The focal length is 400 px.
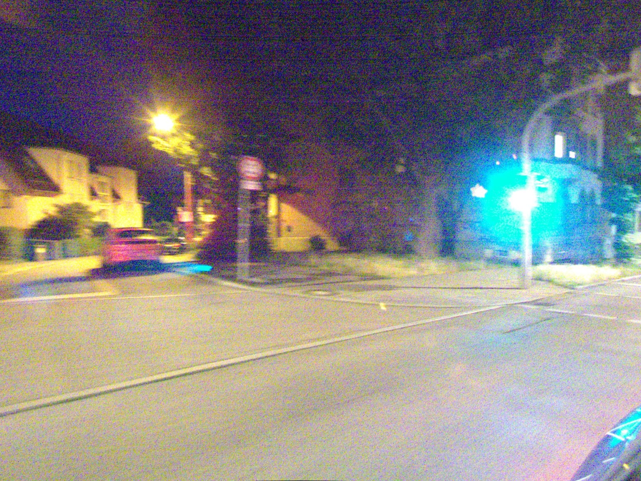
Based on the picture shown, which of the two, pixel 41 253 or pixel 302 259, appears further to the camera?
pixel 41 253

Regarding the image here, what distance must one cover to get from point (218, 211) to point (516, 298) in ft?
47.4

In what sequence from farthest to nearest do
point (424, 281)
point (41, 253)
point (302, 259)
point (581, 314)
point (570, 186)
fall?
point (41, 253) → point (570, 186) → point (302, 259) → point (424, 281) → point (581, 314)

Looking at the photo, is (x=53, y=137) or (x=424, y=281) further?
(x=53, y=137)

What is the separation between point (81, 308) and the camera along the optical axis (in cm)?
679

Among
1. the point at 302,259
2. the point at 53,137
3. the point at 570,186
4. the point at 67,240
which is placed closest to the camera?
the point at 302,259

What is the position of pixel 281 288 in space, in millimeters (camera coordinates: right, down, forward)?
(-930, 1074, 9246)

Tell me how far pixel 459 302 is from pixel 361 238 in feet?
61.6

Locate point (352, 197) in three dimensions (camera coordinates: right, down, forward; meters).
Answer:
(2.16, -2.84, 27.44)

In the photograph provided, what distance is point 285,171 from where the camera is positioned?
2699 centimetres

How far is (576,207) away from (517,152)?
5.19 m

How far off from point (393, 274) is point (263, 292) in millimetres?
5237

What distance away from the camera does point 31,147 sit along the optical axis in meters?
31.0

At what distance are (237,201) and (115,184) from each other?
27906 mm

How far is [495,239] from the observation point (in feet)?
69.8

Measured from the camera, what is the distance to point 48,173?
3113 cm

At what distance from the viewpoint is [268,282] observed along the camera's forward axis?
10.00 meters

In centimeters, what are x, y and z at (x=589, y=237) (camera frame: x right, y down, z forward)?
(1531, -14, 2356)

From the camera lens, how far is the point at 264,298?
8.25 m

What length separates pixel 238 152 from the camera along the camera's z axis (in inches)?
822

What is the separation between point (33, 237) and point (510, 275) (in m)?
29.2

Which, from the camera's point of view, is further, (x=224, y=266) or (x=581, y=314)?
(x=224, y=266)

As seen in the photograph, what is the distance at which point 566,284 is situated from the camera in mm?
12416
